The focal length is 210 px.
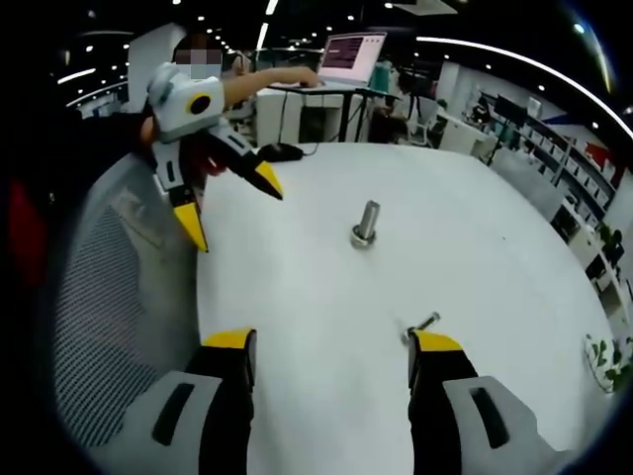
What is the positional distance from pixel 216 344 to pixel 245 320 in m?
0.132

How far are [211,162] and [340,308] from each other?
0.795ft

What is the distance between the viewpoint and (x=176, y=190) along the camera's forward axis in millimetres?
156

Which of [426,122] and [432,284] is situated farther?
[426,122]

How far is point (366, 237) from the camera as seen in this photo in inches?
10.93

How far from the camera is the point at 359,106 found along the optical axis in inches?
69.22

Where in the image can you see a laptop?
(351,54)

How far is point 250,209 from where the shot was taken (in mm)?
324

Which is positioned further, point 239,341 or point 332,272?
point 332,272

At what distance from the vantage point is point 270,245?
27.4 cm

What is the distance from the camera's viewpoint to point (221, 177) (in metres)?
0.393

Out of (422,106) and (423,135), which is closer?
(423,135)

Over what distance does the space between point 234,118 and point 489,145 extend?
4.066m

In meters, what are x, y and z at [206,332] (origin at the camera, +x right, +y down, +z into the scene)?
(-0.123, 0.095, 0.181)

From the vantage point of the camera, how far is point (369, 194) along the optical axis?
0.390m

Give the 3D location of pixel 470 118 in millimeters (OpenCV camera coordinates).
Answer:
(2863, -2425, 2813)

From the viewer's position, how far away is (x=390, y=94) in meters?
1.402

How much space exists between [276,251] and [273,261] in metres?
0.017
